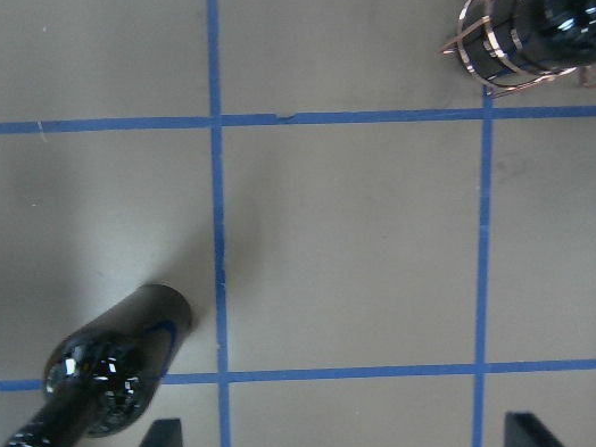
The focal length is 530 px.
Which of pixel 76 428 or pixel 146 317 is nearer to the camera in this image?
pixel 76 428

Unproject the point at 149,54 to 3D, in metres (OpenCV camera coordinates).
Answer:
(-0.129, -0.148, 0.462)

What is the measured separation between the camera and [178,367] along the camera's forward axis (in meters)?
0.495

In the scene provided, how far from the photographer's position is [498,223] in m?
0.482

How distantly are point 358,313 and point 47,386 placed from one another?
26.8 cm

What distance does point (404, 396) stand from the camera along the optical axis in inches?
19.68

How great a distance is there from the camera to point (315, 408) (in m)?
0.500

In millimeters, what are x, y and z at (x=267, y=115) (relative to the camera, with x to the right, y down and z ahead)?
(-27, -96, 469)

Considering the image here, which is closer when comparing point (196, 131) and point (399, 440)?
point (196, 131)

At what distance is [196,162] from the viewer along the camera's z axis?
0.473 metres

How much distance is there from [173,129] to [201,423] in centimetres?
27.8

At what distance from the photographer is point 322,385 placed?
1.633 feet

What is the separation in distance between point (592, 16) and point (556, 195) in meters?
0.223

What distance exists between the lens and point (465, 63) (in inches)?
16.69

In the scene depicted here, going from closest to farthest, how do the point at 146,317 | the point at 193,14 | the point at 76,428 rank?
the point at 76,428
the point at 146,317
the point at 193,14

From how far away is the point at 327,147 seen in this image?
0.473 meters

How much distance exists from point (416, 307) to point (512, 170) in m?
0.153

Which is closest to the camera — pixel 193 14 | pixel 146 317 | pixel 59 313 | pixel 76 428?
pixel 76 428

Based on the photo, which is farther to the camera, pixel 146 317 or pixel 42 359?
pixel 42 359

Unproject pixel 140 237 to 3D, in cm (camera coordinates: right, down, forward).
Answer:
(-14.3, 1.2, 48.0)

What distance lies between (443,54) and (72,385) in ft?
1.279

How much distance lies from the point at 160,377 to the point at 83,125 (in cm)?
23.8

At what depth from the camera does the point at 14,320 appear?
48.9 centimetres
